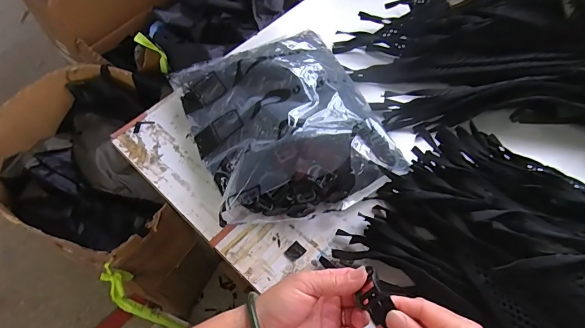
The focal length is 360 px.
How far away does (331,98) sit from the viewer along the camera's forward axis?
50.0 cm

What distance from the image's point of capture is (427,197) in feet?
1.395

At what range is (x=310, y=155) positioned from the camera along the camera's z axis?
49.6 cm

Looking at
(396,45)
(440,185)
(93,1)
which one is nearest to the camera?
(440,185)

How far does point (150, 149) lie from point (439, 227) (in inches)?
17.13

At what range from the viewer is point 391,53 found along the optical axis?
0.629 m

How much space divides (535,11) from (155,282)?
0.933m

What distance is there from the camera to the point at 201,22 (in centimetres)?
91.4

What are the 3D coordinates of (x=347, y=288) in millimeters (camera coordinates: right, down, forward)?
(50, 113, 327)

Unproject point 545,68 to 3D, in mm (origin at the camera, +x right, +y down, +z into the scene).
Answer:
(362, -138, 519)

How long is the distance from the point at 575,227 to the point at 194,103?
53.6 centimetres

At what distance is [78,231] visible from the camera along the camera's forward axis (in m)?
0.947

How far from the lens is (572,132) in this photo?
1.796ft

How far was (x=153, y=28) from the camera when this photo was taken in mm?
935

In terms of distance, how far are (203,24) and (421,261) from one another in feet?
2.543

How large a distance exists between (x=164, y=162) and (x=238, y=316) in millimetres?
308

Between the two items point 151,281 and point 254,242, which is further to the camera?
point 151,281

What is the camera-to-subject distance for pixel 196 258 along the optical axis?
3.127 feet

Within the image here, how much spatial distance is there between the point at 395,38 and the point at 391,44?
0.017 m

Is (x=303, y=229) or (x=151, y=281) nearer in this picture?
(x=303, y=229)

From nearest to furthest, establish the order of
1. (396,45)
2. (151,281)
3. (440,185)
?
(440,185), (396,45), (151,281)

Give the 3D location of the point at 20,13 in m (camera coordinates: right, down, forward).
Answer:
(-1.509, -0.839, 2.005)

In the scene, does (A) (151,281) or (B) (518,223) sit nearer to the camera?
(B) (518,223)
